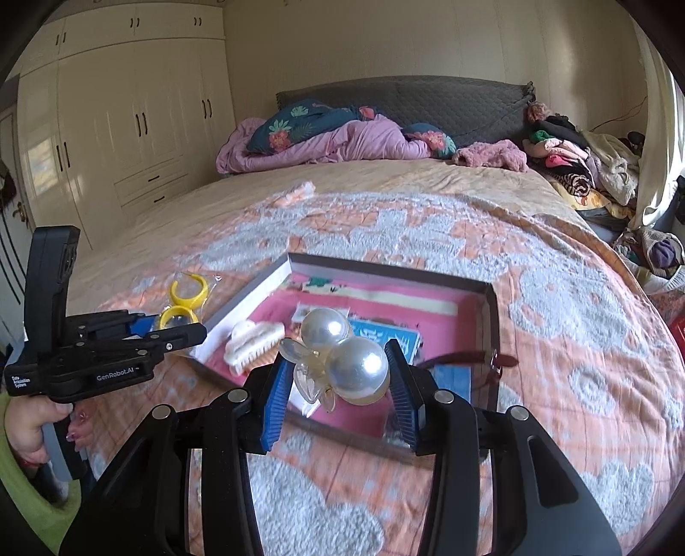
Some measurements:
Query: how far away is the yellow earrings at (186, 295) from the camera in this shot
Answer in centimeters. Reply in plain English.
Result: Measured from the camera, the yellow earrings at (186, 295) is 21.1 cm away.
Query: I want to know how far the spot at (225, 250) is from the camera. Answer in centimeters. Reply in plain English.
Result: In this image, the depth of the spot at (225, 250) is roughly 53.1 cm.
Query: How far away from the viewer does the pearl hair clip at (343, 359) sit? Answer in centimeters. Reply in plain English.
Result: The estimated depth of the pearl hair clip at (343, 359) from the camera is 9.0 cm.
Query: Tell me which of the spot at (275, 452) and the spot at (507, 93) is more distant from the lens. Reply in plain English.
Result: Of the spot at (275, 452) and the spot at (507, 93), the one sitting further away is the spot at (507, 93).
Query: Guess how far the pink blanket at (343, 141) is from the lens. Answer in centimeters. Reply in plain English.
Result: In this image, the depth of the pink blanket at (343, 141) is roughly 134.9 cm.
